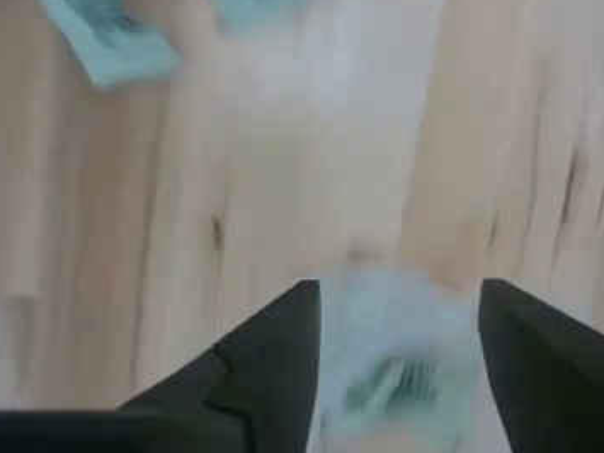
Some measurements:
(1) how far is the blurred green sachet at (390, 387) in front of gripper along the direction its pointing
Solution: 10.3 cm
